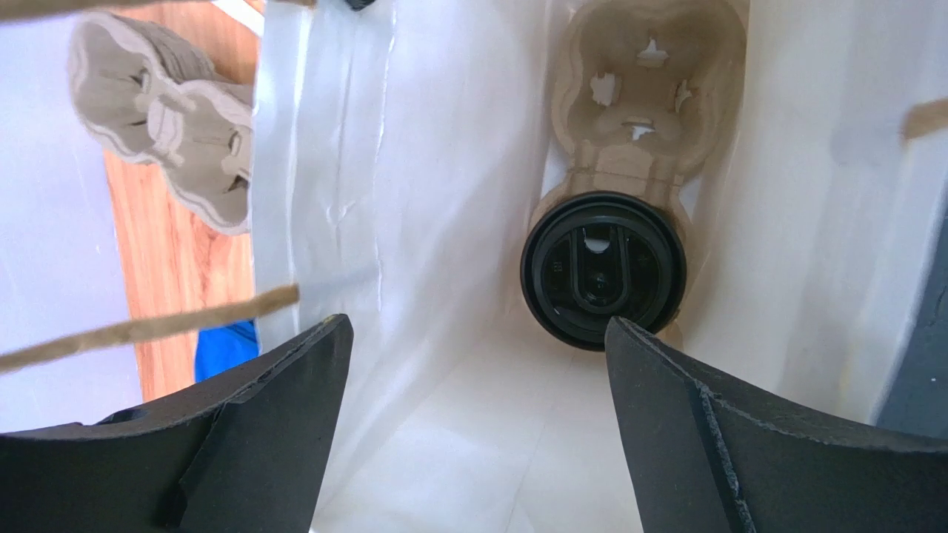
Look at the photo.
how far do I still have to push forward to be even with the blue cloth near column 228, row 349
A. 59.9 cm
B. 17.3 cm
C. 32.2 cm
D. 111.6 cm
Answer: B. 17.3 cm
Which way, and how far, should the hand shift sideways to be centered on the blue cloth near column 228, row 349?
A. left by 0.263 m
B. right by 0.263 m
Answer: A. left by 0.263 m
